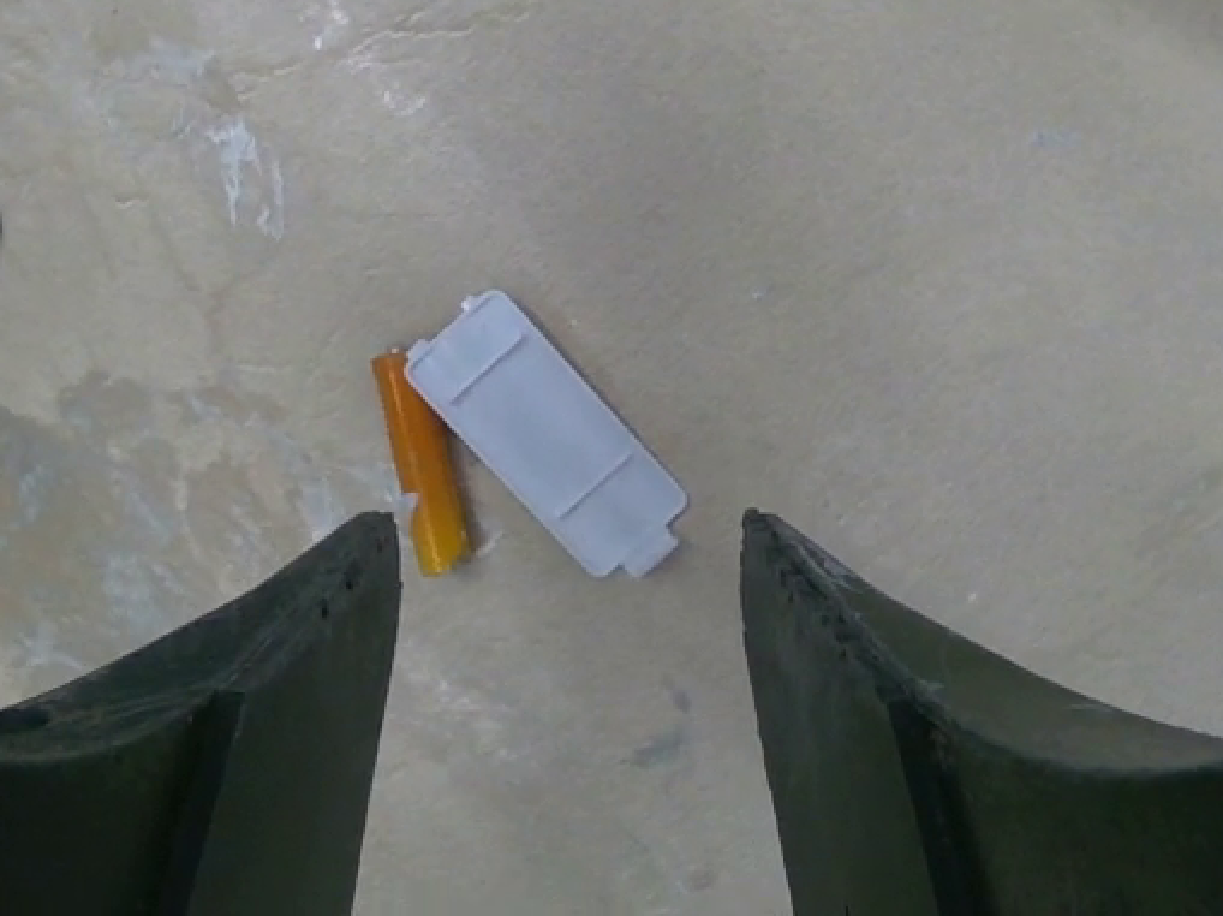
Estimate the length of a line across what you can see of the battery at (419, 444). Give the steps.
Physical size ≈ 4.3 cm
Endpoints: (397, 348), (448, 571)
Size in pixels = √((448 − 397)² + (571 − 348)²) = 229 px
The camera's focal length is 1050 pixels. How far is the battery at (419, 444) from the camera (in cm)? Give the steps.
Depth = focal length × physical size ÷ size in pixels = 1050 × 4.3 ÷ 229 = 19.7 cm
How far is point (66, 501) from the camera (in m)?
0.211
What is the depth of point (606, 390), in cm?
20.1
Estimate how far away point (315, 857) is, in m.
0.096
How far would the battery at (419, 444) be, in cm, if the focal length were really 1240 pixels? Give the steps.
Depth = focal length × physical size ÷ size in pixels = 1240 × 4.3 ÷ 229 = 23.3 cm
